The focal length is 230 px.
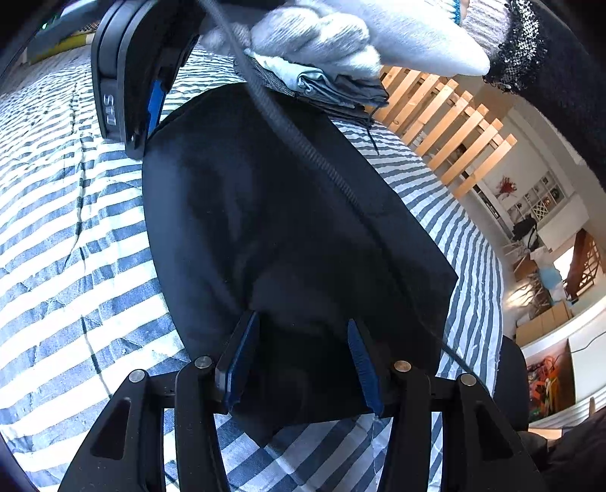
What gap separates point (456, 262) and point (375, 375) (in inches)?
11.62

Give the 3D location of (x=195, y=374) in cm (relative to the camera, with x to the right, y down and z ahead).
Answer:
(-3.7, 4.0, 6.6)

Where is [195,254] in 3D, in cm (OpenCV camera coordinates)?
(-5.7, -0.2, 11.4)

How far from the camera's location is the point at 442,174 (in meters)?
0.502

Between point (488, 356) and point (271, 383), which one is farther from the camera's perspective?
point (488, 356)

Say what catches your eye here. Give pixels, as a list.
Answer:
- black cable [303, 148]

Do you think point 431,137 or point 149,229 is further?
point 431,137

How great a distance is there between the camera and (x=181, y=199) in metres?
0.120

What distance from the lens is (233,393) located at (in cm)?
6.8

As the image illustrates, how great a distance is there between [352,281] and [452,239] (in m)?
0.276

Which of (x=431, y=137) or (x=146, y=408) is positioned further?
(x=431, y=137)

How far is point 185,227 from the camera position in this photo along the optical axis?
4.60 inches

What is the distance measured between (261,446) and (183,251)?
0.109 meters

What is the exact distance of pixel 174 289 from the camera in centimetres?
10.9

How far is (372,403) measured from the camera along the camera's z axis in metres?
0.067

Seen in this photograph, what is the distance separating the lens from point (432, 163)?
500 millimetres

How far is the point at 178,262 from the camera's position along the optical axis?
11.2 cm

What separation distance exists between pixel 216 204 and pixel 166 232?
0.112 ft
